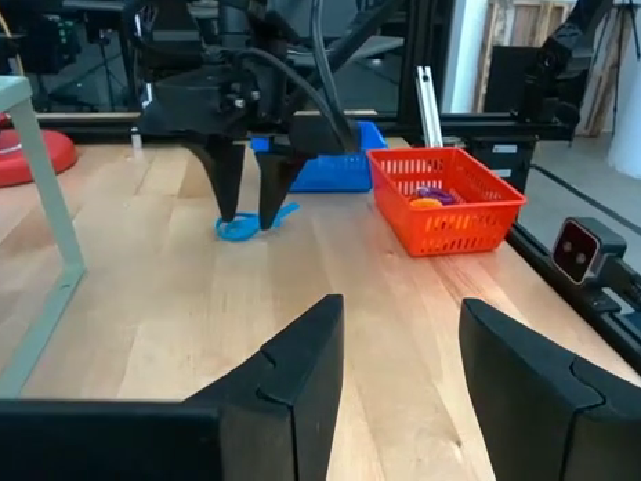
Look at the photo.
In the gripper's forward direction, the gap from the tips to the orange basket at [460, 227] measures 27.8 cm.
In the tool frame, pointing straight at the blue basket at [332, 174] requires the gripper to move down.
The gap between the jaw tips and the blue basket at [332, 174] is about 41.6 cm.
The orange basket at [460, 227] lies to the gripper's right.
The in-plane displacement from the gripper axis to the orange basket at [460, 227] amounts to 8.1 cm to the right and 7.2 cm down.
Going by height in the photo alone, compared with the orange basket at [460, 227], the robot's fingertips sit lower.
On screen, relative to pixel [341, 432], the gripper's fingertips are higher.
